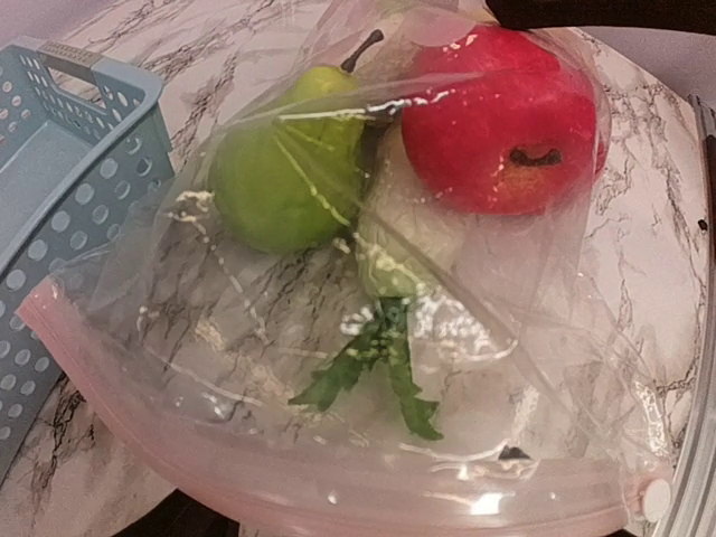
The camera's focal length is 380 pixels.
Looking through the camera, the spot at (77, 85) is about 25.0 centimetres away.
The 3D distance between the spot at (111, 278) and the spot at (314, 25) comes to 28.1 centimetres.
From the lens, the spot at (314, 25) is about 29.7 centimetres away.
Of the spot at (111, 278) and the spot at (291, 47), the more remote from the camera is the spot at (291, 47).
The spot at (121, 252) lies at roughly 16.7 centimetres from the camera.
